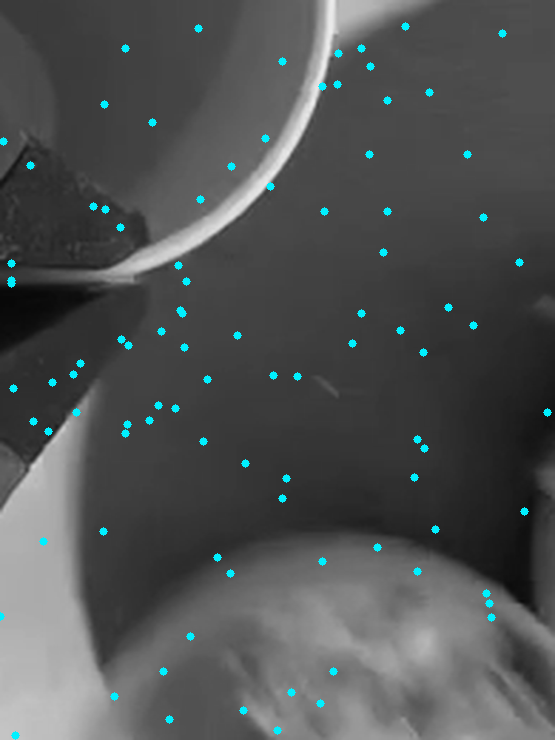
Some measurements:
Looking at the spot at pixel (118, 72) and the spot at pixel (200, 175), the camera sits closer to the spot at pixel (200, 175).
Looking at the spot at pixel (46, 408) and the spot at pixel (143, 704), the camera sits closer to the spot at pixel (46, 408).
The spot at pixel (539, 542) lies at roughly twelve inches from the camera.
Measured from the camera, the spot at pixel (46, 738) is thirteen inches away.
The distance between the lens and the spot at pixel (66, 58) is six inches.
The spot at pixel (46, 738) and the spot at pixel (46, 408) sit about eleven inches from each other.
